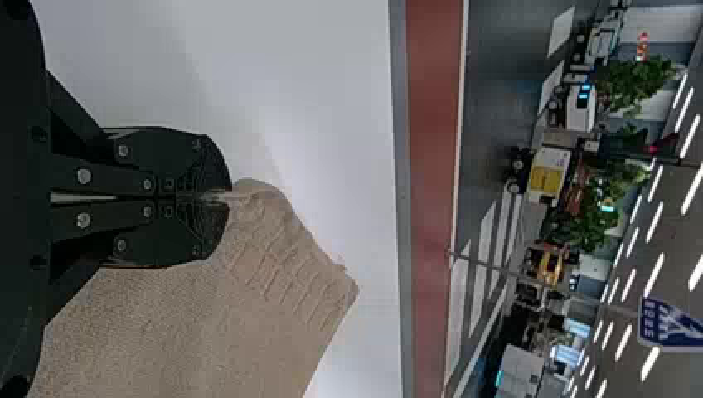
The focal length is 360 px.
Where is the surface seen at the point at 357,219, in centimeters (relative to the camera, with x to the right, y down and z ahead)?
(0.6, 2.5, 40.6)

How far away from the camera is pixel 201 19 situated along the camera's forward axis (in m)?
0.21

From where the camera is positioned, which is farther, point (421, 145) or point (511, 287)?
point (511, 287)

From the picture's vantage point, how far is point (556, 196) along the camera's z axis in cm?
484.6

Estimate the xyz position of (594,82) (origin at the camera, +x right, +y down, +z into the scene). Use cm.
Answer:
(525.5, -250.2, 770.0)

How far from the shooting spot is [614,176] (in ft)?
34.40

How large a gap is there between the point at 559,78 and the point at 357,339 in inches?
317.19

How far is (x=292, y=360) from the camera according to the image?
1.164 feet

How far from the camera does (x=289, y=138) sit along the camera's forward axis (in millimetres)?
291

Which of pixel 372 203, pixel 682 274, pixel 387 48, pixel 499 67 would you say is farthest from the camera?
pixel 682 274

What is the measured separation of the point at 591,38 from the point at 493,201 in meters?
5.84

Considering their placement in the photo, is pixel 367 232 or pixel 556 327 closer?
pixel 367 232

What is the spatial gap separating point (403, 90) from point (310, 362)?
6.422ft

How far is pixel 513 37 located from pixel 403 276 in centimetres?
278.2

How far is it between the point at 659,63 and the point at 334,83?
992.4cm

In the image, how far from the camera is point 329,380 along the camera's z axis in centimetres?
44.2

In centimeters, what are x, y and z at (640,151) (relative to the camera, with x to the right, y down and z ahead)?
(438.1, -69.4, 538.4)

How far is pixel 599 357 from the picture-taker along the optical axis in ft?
28.31

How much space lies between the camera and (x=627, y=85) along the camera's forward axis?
24.136 feet

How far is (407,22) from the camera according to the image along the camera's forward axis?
1968mm

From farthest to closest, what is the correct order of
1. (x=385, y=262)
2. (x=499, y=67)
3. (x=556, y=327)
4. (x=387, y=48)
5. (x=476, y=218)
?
(x=556, y=327) → (x=476, y=218) → (x=499, y=67) → (x=385, y=262) → (x=387, y=48)

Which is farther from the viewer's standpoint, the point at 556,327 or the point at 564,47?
the point at 556,327

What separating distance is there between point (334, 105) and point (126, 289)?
0.22 meters
